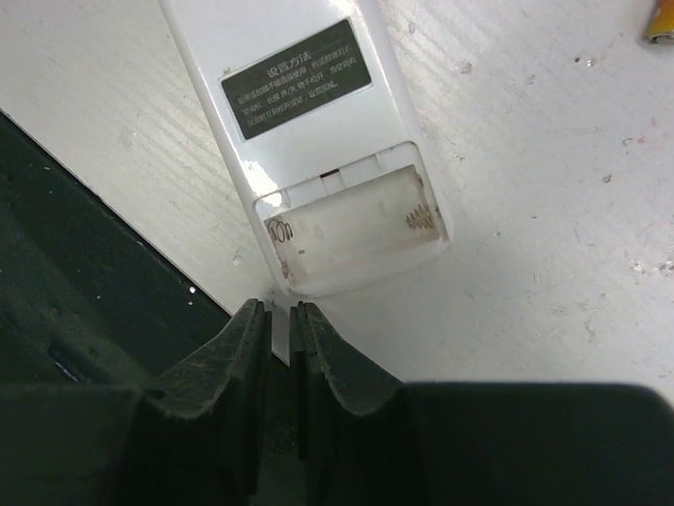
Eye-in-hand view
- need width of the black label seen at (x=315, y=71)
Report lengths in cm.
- 1.7 centimeters
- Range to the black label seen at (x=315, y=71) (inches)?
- 4.7 inches
